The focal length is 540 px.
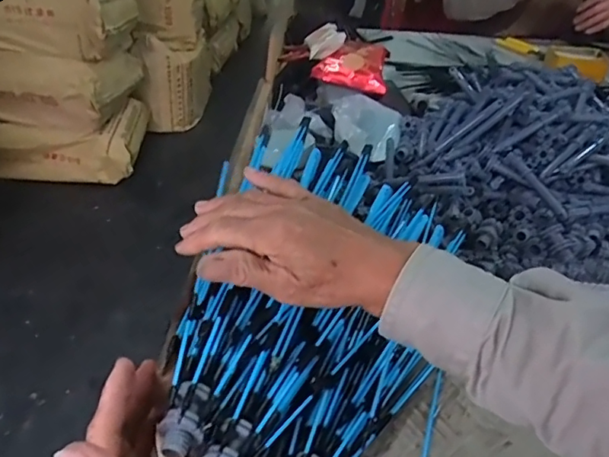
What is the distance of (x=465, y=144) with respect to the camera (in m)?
0.65

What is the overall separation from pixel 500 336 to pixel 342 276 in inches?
3.70

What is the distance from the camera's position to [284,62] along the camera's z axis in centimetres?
83.1

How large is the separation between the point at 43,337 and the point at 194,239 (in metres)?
1.25

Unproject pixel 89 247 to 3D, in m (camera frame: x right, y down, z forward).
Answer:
(-0.675, 0.059, 1.703)

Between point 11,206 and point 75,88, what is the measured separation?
0.45m

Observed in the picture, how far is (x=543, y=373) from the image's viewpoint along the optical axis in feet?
0.88

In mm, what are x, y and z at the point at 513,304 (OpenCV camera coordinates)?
(117, 42, 301)

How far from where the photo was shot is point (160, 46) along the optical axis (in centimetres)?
212.5

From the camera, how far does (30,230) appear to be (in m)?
1.72

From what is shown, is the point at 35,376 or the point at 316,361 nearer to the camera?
the point at 316,361

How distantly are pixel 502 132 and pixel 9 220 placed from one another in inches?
63.99

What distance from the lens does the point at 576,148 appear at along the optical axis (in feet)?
1.98

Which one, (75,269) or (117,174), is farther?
(117,174)

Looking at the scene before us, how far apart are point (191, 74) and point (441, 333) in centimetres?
208.9

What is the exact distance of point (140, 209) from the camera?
6.203ft

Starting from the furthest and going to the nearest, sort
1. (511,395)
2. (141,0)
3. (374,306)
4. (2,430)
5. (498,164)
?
(141,0)
(2,430)
(498,164)
(374,306)
(511,395)

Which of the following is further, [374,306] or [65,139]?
[65,139]

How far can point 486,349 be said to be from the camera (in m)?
0.30

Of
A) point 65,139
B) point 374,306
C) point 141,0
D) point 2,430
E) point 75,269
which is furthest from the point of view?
point 141,0

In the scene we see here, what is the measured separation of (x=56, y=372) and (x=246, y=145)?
103.9 centimetres

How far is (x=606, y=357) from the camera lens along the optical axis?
25.5 cm

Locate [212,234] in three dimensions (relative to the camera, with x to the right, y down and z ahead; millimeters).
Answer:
(-59, 4, 345)
